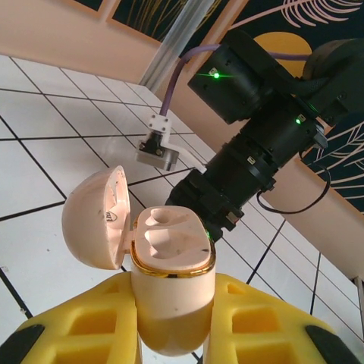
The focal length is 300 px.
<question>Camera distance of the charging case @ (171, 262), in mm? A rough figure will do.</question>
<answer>71 mm</answer>
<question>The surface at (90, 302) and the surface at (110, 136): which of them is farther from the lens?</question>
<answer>The surface at (110, 136)</answer>
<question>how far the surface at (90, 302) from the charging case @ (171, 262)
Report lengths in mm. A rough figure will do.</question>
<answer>22 mm</answer>
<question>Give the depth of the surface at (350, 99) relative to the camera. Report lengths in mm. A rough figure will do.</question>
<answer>244 mm</answer>
